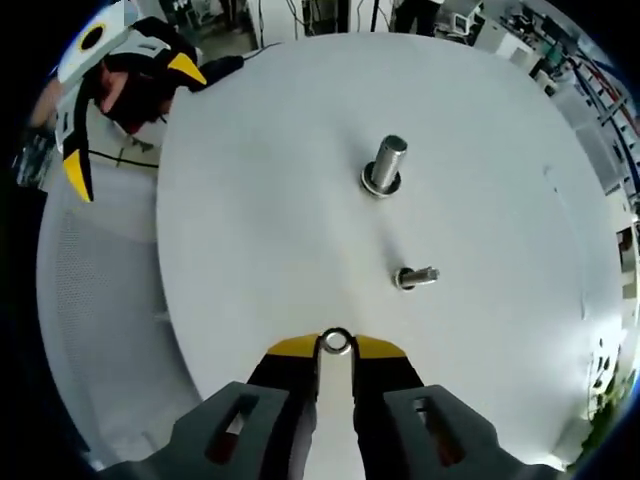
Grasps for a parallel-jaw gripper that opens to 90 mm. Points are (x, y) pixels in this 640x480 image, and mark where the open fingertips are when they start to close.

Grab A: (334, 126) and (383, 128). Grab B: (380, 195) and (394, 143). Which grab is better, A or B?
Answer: B

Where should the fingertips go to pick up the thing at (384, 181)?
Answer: [[364, 160], [406, 174]]

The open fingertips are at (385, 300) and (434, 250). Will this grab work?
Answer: Yes

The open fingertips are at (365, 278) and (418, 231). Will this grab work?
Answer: No

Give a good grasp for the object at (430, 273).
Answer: [[406, 251], [424, 303]]

